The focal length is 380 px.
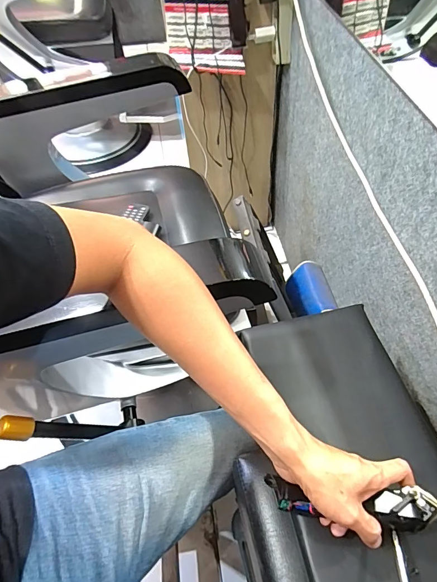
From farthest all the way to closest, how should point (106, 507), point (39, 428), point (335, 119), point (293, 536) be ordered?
point (335, 119) → point (39, 428) → point (106, 507) → point (293, 536)

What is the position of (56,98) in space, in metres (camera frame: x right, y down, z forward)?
(-0.310, -0.373, 0.764)

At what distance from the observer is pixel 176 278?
0.372 metres

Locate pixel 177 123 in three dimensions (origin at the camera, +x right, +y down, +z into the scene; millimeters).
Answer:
(-183, -786, 1796)

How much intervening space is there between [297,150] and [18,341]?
92.4 centimetres

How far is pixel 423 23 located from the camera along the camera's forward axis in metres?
1.515

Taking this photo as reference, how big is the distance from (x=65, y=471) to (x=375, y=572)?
0.398 m

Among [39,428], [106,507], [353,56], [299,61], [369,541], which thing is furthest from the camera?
[299,61]

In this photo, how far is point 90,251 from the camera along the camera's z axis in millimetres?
342

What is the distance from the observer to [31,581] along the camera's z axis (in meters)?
0.421

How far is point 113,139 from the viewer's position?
1841 millimetres

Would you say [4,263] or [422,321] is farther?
[422,321]

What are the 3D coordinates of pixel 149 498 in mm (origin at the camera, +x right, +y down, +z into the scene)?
(-89, 279, 512)

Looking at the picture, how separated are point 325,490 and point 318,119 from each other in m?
0.825

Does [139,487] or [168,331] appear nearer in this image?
[168,331]

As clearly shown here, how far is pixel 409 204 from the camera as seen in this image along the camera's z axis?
578 mm

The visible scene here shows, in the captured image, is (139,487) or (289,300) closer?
(139,487)

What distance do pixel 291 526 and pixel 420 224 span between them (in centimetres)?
46.0

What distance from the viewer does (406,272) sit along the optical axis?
2.041 ft

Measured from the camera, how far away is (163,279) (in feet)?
1.206

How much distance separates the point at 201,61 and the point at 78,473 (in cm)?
96.2

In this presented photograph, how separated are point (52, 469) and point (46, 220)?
1.226 feet

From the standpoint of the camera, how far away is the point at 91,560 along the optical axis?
0.459 meters
